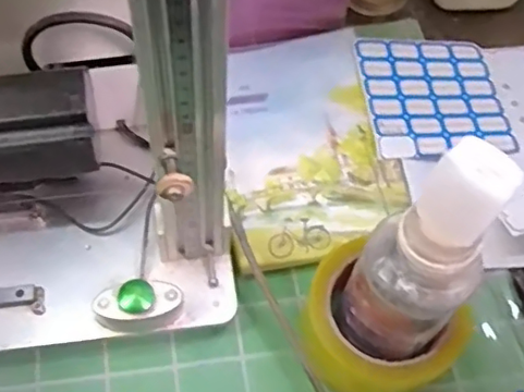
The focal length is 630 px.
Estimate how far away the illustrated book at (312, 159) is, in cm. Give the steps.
Opposite edges: (317, 35), (317, 262)
Actual size ≈ 18.4 cm
Size in pixels = 262 − 35 = 227 px
Depth = focal length × actual size / size in pixels = 630 × 18.4 / 227 = 51.1 cm
